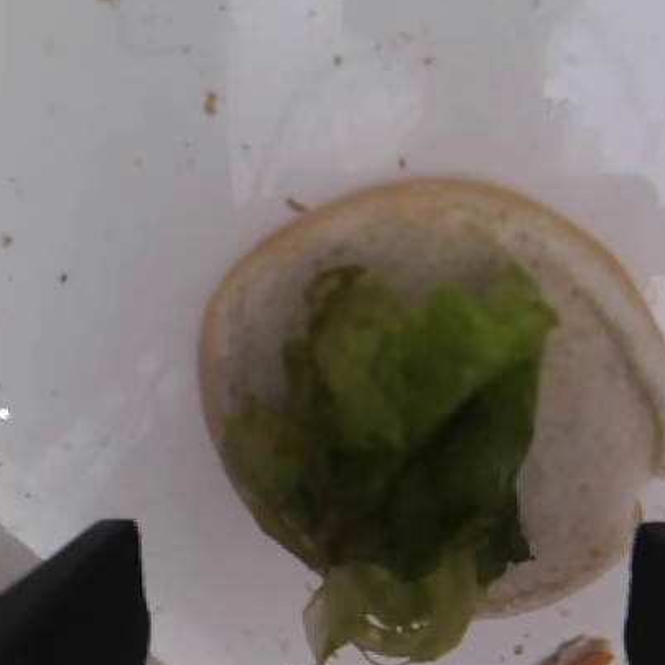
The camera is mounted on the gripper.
Input: Across and up/down, how far is the green lettuce located at (381, 469) from where the TCP is pointing?
Output: 0.1 centimetres left; 1.1 centimetres up.
Input: What's the along-axis gap between the gripper tips and the green lettuce located at (381, 469)?
Output: About 1.5 centimetres.
